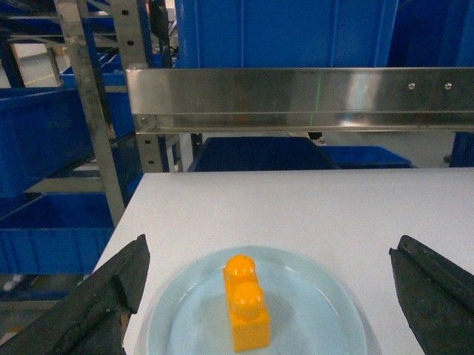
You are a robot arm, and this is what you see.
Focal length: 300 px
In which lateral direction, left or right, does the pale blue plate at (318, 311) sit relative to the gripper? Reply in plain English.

To line up with the pale blue plate at (318, 311), the gripper must shift right.

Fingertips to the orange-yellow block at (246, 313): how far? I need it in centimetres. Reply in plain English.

The distance separating the orange-yellow block at (246, 313) from the fingertips is 15.1 cm.

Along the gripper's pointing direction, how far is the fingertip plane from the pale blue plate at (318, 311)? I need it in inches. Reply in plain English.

The axial distance from the jaws to the pale blue plate at (318, 311) is 4.2 in.

